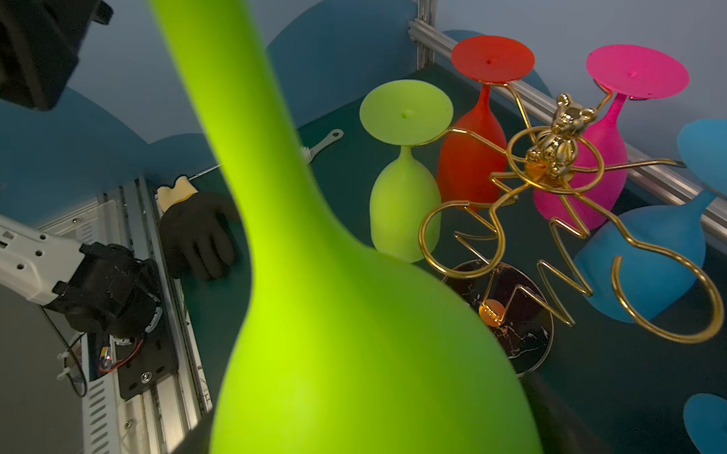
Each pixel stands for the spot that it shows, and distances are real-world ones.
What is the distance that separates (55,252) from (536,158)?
502mm

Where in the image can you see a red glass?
(470, 155)

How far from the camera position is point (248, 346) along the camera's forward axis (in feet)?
0.21

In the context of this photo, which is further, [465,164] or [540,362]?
[540,362]

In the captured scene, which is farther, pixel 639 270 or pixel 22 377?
pixel 22 377

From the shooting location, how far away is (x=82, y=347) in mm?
527

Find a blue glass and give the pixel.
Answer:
[643, 263]

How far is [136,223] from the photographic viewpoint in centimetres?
65.7

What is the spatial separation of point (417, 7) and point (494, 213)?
0.76 metres

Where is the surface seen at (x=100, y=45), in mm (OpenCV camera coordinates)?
(-427, -278, 547)

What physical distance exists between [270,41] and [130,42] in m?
0.24

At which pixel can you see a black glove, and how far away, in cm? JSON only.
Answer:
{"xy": [198, 237], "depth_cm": 57.7}

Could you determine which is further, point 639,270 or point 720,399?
point 720,399

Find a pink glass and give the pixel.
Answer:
[637, 70]

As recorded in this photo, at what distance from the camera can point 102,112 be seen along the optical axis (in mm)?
610

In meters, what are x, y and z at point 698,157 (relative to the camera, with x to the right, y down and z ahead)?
(0.220, -0.043, 0.207)

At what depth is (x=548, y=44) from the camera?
0.57 meters

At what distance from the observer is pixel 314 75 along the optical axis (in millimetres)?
762

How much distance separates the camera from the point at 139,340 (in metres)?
0.51

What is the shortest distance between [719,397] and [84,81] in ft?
3.27

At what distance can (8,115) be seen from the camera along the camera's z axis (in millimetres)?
553
